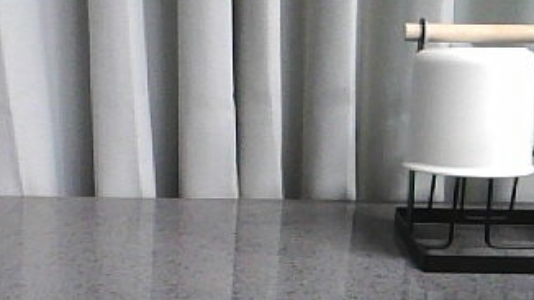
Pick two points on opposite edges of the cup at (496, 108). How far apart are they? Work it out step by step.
Real size ≈ 8.7 cm
Edge pixels: (493, 176), (500, 48)
Size in pixels = √((500 - 493)² + (176 - 48)²) = 128 px
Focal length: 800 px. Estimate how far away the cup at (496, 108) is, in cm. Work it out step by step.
Depth = focal length × real size / size in pixels = 800 × 8.7 / 128 = 54.4 cm
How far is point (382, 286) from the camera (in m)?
0.567
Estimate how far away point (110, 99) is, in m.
0.761
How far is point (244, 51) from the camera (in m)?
0.755
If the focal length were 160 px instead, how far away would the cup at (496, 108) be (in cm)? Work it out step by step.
Depth = focal length × real size / size in pixels = 160 × 8.7 / 128 = 10.9 cm
